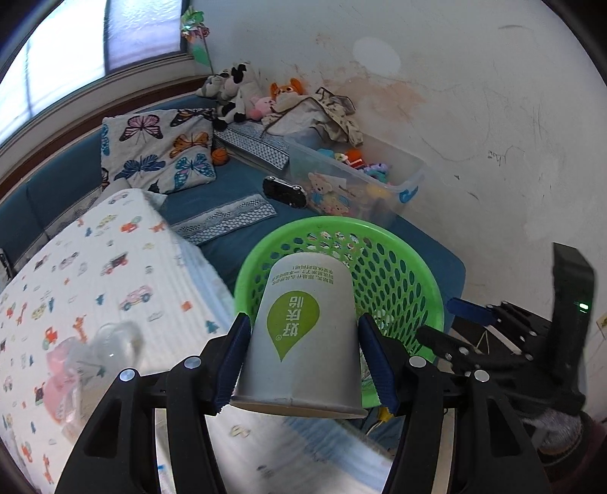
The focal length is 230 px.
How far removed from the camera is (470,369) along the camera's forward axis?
4.55 inches

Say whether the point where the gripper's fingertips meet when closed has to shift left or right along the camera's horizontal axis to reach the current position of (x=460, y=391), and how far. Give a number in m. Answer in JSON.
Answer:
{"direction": "right", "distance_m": 0.056}

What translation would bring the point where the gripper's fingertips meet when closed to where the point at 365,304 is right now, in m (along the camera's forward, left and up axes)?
(0.311, -0.123, -0.055)

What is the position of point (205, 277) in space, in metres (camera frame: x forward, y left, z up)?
(0.278, 0.124, -0.024)

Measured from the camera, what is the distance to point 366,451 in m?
0.16

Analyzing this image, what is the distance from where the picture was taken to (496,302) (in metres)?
0.72

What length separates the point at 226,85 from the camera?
0.91m

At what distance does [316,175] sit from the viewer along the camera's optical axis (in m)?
0.73

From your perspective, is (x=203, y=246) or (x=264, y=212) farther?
(x=264, y=212)

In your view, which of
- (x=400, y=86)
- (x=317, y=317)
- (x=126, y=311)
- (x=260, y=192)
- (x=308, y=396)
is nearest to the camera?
(x=308, y=396)

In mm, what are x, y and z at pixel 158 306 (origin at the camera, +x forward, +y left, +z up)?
(241, 176, -58)

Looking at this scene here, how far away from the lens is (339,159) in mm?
817

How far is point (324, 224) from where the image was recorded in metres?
0.36

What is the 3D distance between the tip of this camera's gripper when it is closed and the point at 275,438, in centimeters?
13.7

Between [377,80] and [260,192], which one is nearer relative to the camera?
[377,80]

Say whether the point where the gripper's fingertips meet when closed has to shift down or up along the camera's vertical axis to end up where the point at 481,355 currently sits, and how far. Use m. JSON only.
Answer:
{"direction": "down", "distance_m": 0.035}

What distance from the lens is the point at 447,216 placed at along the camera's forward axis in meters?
0.74

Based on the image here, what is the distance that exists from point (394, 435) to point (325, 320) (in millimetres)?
555

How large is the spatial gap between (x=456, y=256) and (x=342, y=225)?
67.3 centimetres

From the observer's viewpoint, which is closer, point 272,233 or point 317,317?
point 317,317

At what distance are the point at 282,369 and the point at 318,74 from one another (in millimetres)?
1076

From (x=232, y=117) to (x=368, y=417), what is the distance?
1.29m

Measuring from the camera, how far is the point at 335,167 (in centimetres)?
64.6

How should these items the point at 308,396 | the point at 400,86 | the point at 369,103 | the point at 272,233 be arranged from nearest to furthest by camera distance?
the point at 308,396 < the point at 272,233 < the point at 400,86 < the point at 369,103

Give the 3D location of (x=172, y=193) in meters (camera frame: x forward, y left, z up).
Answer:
(0.882, 0.572, 0.285)

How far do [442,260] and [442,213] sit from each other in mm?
173

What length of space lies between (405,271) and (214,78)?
1.32 m
